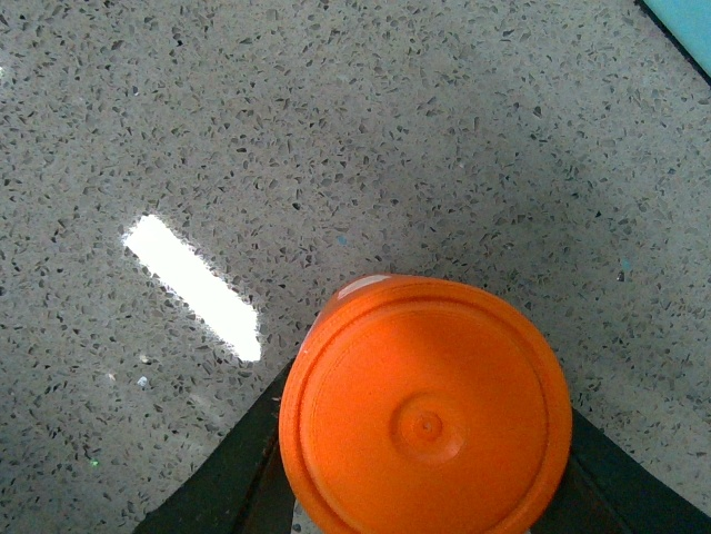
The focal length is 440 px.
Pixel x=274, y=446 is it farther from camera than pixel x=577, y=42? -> no
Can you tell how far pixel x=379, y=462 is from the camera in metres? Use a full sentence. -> Pixel x=379, y=462 sits 0.067m from the camera.
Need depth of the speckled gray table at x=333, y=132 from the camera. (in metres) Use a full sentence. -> The camera is separated from the speckled gray table at x=333, y=132 by 0.141m.
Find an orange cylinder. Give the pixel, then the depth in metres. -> x=426, y=424, 0.068m
